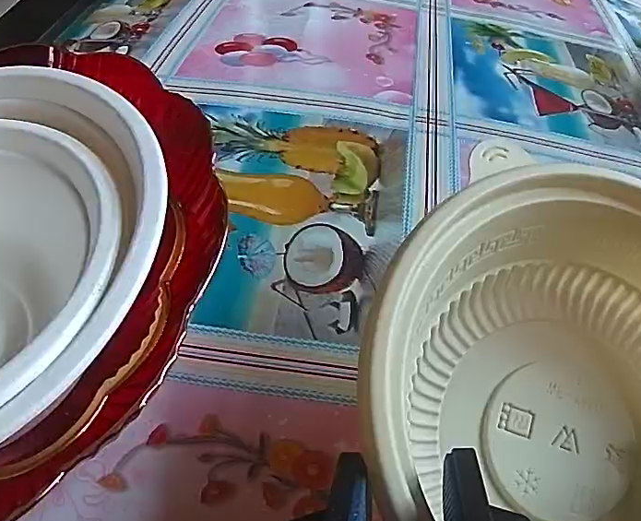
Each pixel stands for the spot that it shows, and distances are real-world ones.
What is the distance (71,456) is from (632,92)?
0.36 m

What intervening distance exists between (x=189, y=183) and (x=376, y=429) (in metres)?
0.10

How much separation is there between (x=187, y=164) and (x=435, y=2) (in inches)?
10.90

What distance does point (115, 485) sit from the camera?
15.1 cm

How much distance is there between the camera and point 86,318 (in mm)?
124

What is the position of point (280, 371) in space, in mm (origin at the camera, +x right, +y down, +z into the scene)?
(-13, 35, 180)

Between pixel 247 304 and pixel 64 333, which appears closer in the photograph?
pixel 64 333

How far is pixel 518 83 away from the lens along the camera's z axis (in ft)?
1.00

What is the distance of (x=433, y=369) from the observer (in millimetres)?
154

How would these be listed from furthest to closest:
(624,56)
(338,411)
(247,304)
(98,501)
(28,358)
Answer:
(624,56), (247,304), (338,411), (98,501), (28,358)

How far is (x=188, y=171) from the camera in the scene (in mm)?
172

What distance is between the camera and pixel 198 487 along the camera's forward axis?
0.502ft

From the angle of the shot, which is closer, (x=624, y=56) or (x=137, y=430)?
(x=137, y=430)

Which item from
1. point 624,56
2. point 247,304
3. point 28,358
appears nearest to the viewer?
point 28,358

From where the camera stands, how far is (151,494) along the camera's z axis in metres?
0.15

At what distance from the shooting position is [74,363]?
114mm

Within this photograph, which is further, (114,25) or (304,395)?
(114,25)

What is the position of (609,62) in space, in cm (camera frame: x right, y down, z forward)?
(19.3, -14.3, 34.1)

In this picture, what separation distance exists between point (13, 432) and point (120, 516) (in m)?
0.06

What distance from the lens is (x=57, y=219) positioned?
169mm

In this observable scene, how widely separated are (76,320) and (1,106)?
106mm

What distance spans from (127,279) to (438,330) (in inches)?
3.33

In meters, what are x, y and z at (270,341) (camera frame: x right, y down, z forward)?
(-0.017, 0.027, 0.187)
